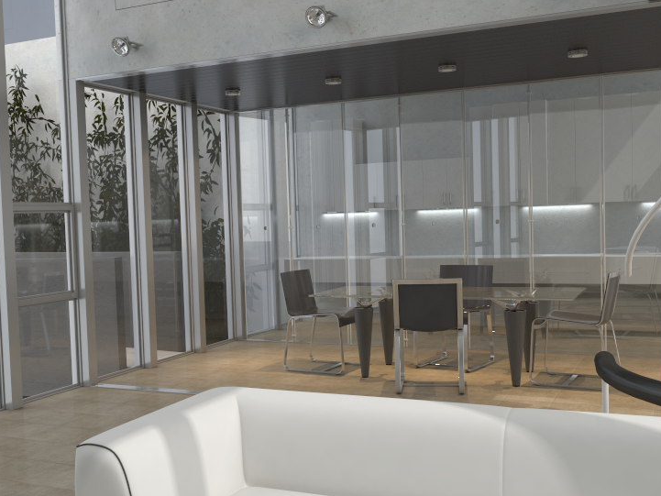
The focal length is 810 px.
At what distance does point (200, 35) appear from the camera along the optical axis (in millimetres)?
6448

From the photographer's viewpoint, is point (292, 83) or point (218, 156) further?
point (218, 156)

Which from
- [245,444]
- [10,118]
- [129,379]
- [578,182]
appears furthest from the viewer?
[578,182]

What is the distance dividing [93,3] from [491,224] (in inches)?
172

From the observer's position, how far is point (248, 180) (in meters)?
9.48

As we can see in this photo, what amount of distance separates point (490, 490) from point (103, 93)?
19.1 feet

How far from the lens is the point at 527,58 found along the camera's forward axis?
272 inches

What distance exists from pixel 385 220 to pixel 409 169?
0.61 metres

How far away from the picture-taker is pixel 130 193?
7.84 metres

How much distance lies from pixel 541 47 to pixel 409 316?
234cm

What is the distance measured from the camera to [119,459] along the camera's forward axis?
263cm

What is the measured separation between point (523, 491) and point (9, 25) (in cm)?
552

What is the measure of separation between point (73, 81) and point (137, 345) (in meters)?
2.60

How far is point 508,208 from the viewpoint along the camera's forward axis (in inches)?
326

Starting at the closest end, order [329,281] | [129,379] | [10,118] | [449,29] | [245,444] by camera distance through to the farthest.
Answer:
[245,444] < [449,29] < [10,118] < [129,379] < [329,281]

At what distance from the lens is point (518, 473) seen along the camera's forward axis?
9.16ft

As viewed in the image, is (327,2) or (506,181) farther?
(506,181)

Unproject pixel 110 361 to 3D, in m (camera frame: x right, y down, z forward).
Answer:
(-2.06, 1.06, 7.51)

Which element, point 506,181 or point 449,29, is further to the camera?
point 506,181

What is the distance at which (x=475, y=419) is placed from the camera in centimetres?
292

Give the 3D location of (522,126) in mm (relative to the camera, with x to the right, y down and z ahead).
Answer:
(1896, -1199, 8190)

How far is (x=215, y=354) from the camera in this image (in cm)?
864

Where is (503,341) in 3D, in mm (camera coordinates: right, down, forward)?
(1765, 956, 8380)
